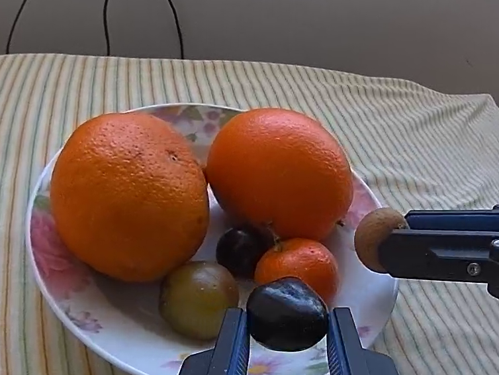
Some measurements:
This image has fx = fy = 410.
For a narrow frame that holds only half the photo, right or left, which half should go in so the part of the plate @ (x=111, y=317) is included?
left
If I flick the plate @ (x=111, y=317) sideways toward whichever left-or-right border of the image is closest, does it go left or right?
left
